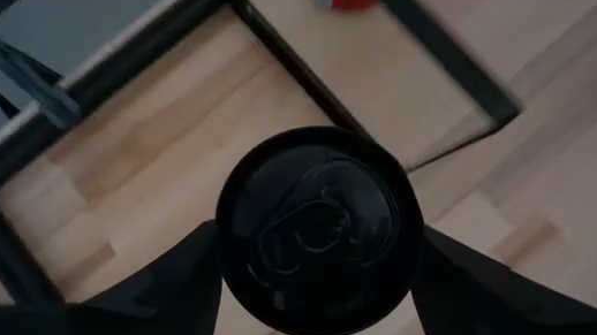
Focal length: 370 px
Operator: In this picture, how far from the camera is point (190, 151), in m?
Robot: 0.304 meters
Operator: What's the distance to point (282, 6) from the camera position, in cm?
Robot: 27.3 centimeters
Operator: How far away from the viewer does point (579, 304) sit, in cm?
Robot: 6.5 centimeters
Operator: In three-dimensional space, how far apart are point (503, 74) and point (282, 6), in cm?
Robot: 16.1 centimeters
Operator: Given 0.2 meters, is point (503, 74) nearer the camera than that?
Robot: No
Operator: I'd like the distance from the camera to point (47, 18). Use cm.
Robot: 127.1 centimeters
